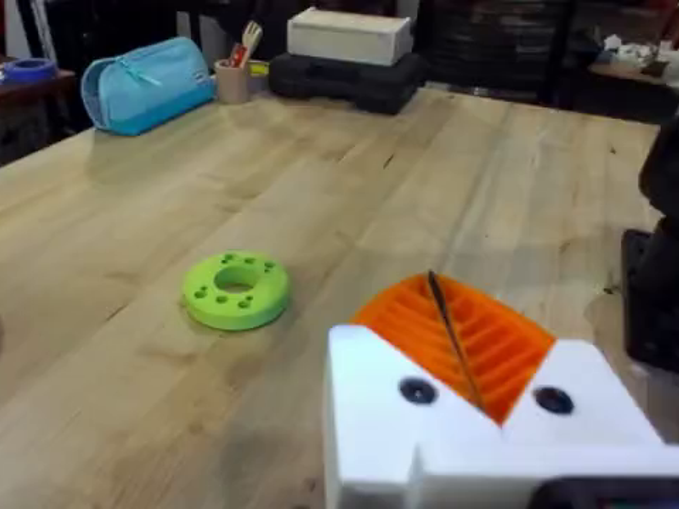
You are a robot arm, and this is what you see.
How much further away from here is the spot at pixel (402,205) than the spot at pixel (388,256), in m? By about 0.087 m.
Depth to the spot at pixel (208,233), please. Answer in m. Depth: 0.514 m.
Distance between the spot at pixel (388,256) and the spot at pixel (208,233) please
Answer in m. They're about 0.181 m apart.
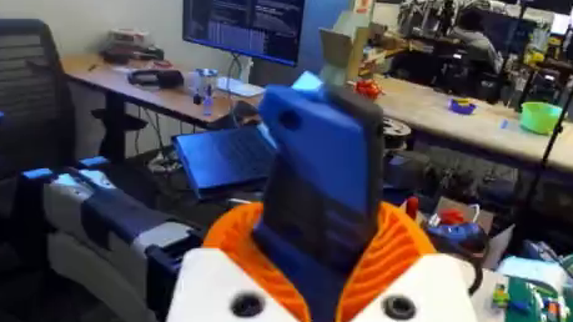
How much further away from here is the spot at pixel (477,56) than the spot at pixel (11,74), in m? By about 2.616 m.
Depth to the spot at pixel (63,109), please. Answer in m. Depth: 1.904 m.
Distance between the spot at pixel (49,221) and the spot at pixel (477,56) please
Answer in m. They're about 4.496 m apart.
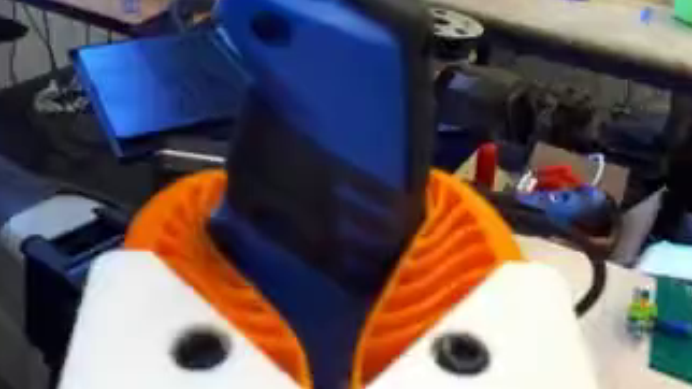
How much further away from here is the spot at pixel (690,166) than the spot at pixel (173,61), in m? By about 0.949 m.
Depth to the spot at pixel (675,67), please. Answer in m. Depth: 1.985 m.
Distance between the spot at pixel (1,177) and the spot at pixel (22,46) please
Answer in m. They're about 2.706 m apart.
